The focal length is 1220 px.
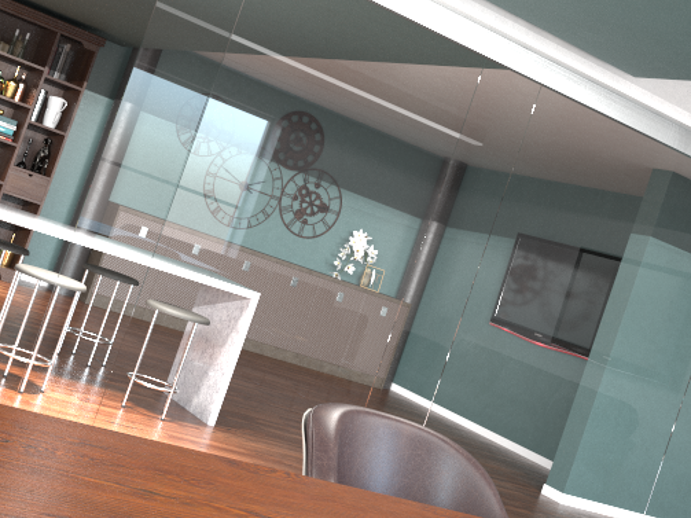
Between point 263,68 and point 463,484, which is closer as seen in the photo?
point 463,484

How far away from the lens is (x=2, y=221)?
31.2ft

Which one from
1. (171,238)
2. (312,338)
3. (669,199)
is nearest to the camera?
(171,238)

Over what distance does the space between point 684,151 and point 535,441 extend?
134cm

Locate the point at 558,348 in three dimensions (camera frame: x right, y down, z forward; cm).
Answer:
(85, 36, 490)

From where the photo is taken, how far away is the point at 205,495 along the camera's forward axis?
4.34 ft

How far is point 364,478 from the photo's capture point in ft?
6.93

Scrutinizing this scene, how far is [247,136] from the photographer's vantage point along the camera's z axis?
4.07 meters

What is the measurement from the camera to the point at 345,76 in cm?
421

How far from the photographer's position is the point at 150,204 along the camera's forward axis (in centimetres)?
395

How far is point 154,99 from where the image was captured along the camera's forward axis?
3896 millimetres

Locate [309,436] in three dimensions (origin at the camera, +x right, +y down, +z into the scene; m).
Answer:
(-0.06, 0.29, 1.98)

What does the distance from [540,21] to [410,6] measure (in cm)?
48

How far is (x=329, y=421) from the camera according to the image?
2.02 m

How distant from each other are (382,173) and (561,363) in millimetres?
1174

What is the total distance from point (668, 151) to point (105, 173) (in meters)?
2.40

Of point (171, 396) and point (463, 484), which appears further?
point (171, 396)

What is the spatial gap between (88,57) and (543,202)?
216 inches

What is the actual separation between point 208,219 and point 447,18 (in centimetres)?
114

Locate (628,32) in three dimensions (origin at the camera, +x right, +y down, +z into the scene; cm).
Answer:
(95, -76, 407)

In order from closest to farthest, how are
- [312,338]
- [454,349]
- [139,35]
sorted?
[312,338]
[454,349]
[139,35]

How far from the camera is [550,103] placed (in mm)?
4670

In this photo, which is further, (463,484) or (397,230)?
(397,230)
